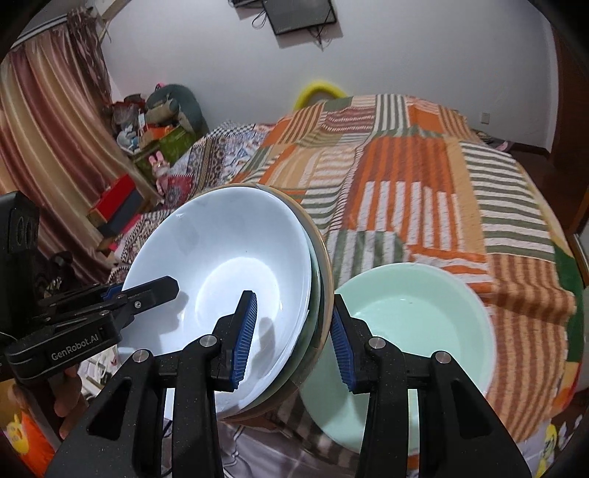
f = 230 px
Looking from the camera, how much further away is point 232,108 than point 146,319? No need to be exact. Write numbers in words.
One hundred thirty-one centimetres
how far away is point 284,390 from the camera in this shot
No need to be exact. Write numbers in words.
Nine centimetres
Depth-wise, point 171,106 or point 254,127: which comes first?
Point 254,127
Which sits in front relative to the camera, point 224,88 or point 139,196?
Point 139,196
